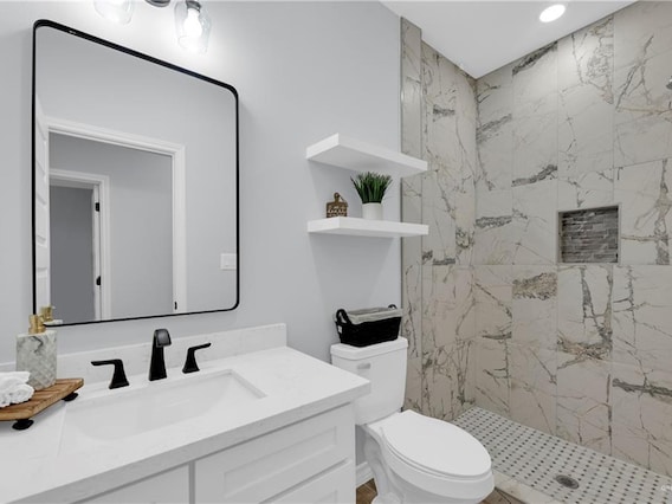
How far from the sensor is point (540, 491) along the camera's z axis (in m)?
1.74

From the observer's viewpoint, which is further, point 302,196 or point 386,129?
point 386,129

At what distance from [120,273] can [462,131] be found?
241cm

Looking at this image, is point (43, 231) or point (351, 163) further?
point (351, 163)

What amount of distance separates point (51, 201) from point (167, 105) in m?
0.51

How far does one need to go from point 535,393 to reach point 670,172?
5.19ft

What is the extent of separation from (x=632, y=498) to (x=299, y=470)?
6.17ft

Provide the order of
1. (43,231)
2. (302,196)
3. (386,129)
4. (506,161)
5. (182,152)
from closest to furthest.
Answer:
(43,231), (182,152), (302,196), (386,129), (506,161)

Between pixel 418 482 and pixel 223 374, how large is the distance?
81cm

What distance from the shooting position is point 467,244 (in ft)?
8.59

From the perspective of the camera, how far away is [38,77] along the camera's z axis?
42.2 inches

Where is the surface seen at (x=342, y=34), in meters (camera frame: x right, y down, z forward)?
(0.04, -1.15, 1.80)

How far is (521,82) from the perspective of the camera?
7.99ft

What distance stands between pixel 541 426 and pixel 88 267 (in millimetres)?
2754

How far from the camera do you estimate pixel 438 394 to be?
232 cm

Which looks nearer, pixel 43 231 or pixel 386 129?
pixel 43 231

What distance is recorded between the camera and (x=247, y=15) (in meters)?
1.47

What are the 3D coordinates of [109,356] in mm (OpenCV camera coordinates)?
(-738, 342, 1148)

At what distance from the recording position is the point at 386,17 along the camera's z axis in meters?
2.00

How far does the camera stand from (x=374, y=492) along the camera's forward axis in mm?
1781

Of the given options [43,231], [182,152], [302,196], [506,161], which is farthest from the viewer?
[506,161]

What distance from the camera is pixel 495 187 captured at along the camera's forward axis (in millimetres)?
2579

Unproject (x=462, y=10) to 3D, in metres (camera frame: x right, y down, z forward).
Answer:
(0.76, -1.44, 2.00)
